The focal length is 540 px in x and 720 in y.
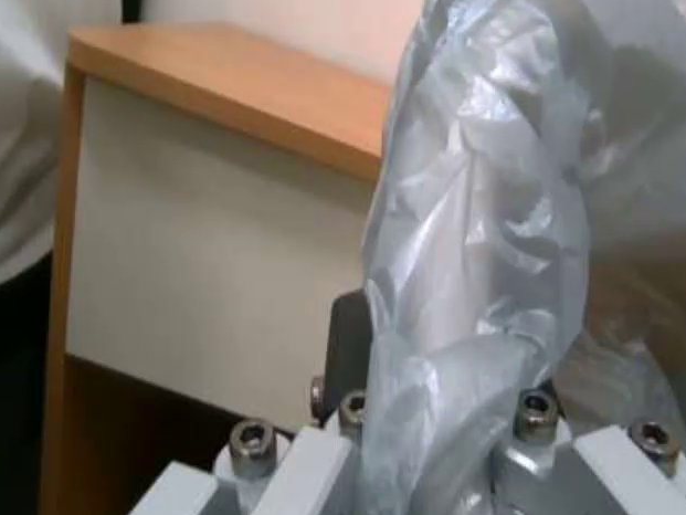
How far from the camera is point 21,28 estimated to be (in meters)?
0.38

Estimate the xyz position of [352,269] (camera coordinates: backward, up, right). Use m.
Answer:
(-0.344, -0.006, 0.007)

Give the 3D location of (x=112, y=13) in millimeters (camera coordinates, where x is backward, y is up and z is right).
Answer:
(-556, 184, -231)

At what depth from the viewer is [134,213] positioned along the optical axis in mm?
348

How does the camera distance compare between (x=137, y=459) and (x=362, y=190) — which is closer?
(x=362, y=190)

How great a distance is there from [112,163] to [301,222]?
0.394 feet

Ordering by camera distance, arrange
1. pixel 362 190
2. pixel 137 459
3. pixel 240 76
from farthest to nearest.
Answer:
pixel 137 459, pixel 240 76, pixel 362 190

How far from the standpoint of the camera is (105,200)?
348 mm

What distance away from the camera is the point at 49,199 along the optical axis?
458 millimetres

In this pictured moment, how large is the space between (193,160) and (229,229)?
0.04 metres

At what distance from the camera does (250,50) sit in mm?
513

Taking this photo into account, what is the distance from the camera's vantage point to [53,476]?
1.337 feet

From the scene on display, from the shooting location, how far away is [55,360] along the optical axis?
0.38 meters

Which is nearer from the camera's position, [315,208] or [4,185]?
[315,208]

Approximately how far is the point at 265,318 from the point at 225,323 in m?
0.03

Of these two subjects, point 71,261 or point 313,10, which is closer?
point 71,261

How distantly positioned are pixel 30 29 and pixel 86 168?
0.12 meters

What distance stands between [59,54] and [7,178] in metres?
0.09

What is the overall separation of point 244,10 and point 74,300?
367 mm

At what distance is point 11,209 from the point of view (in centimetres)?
40.8

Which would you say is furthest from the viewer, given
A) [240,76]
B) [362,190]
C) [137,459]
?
[137,459]

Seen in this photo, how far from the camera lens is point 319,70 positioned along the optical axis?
54.9 centimetres

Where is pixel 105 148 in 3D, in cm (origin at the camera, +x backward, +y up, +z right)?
(-33.9, 5.0, -14.5)
